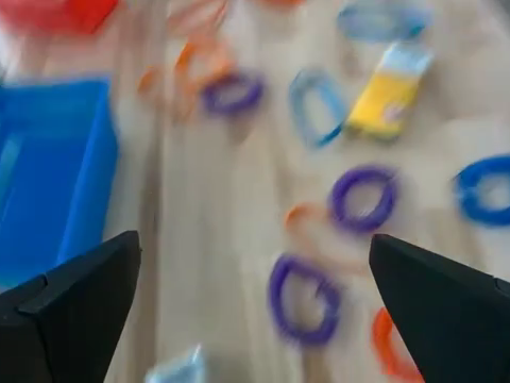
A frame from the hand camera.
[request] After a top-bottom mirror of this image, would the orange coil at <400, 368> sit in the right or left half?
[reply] Right.
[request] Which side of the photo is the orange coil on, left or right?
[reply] Right.
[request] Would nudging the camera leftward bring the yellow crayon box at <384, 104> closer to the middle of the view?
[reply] No.
